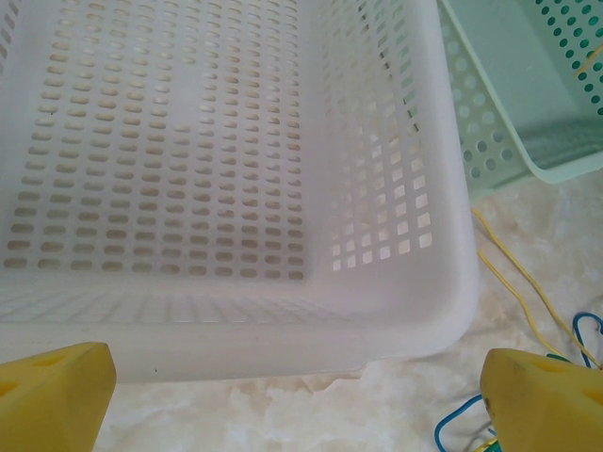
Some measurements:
Someone directly behind the camera, looking where it looks, wants to face the teal basket at (530, 113). Should they turn left or right? right
Which side, right or left, should the arm veer to deliberately nudge the teal basket at (530, 113)? right
